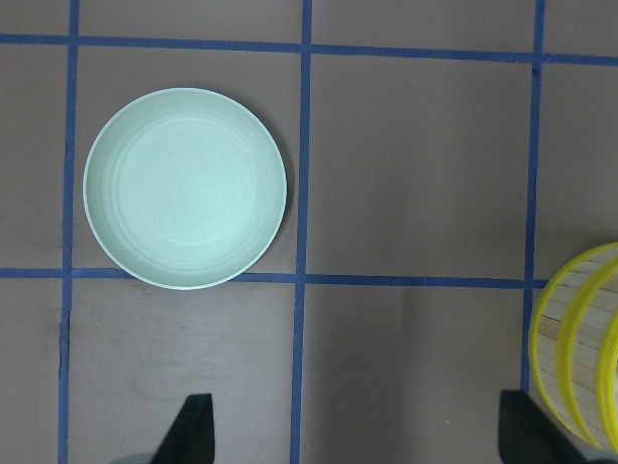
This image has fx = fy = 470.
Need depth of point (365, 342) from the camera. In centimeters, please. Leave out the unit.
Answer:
49.3
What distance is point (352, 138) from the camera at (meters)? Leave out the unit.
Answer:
0.493
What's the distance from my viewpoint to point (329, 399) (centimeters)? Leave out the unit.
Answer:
49.3
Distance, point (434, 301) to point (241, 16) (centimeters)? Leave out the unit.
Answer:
36.3
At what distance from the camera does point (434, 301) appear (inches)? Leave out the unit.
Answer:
19.4
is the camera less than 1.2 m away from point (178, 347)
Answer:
yep
